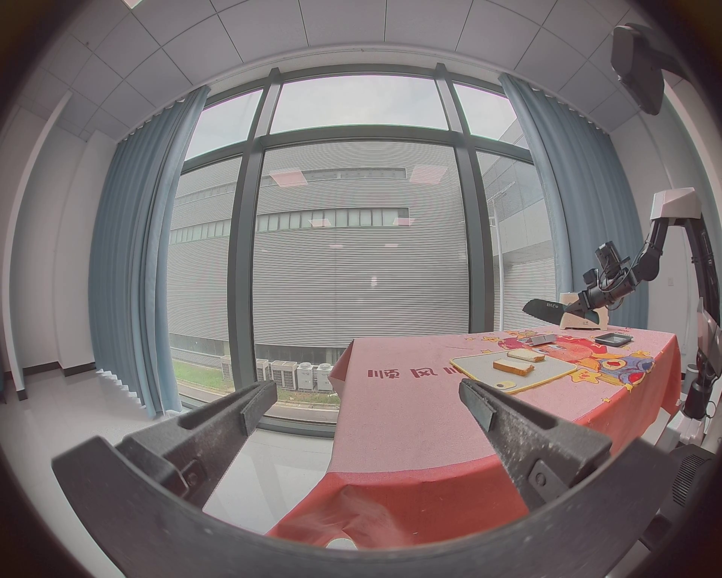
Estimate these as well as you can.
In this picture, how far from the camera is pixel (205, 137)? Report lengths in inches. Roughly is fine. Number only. 45
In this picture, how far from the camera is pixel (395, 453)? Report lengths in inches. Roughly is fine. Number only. 7
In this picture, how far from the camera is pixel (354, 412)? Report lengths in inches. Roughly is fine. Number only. 10
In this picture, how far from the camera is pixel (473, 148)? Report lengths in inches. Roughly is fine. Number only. 40
